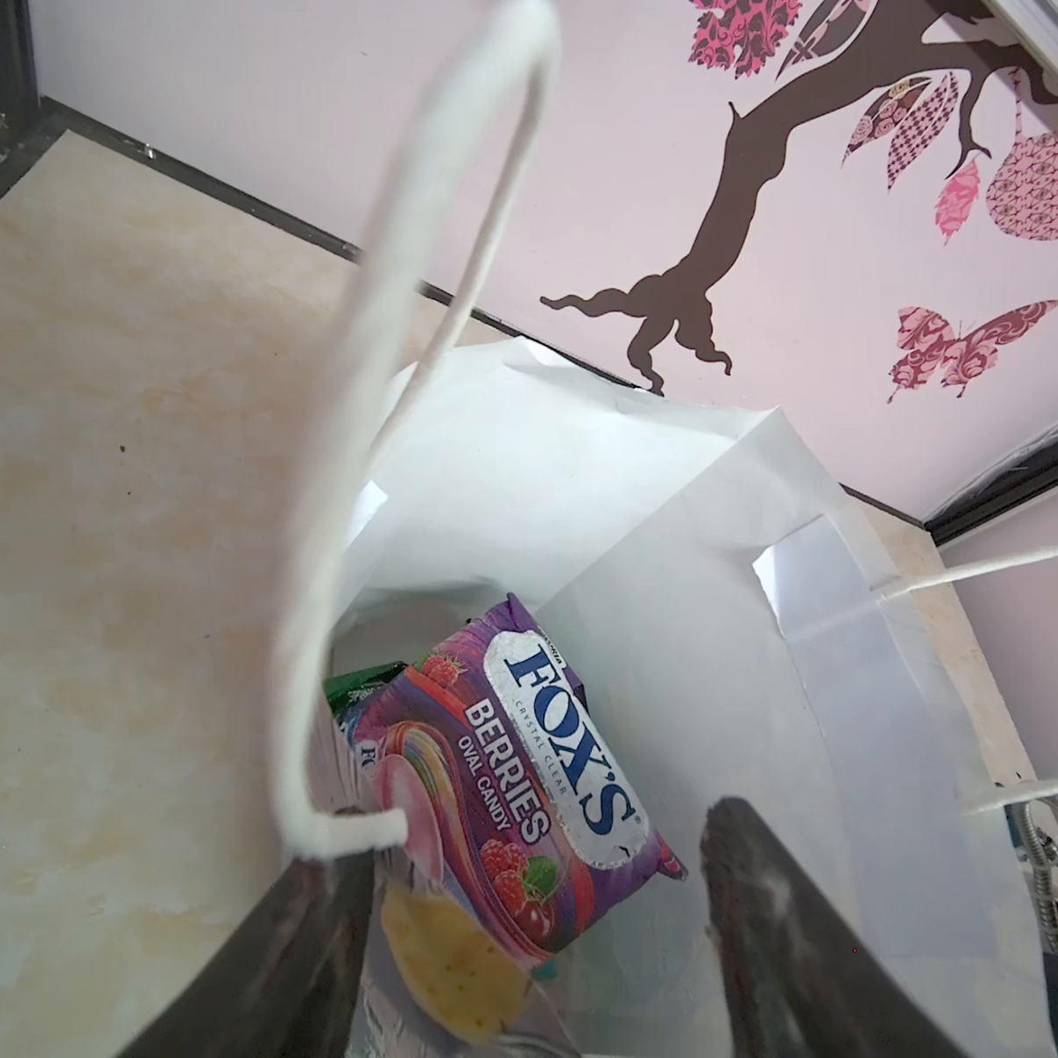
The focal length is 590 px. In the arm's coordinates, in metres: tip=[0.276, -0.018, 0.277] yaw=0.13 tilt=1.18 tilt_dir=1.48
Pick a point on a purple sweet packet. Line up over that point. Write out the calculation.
Purple sweet packet: at (477, 747)
Where the gripper would land: (273, 949)
Error right in the image ≈ 0.043 m
Error up in the image ≈ 0.055 m
Image right, in the arm's axes = (cos(yaw), sin(yaw)) = (cos(0.13), sin(0.13)) = (0.992, 0.130)
Image up, in the arm's axes = (-sin(yaw), cos(yaw)) = (-0.130, 0.992)
Move = error right × image right + error up × image up = 0.043 × (0.992, 0.130) + 0.055 × (-0.130, 0.992) = (0.036, 0.060) m
Goal = tip + move = (0.276, -0.018) + (0.036, 0.060) = (0.312, 0.042) m
Length of the move = √(0.036² + 0.060²) = 0.070 m
Lined up before the move (within 0.02 m)? 0.070 ≥ 0.02, so no
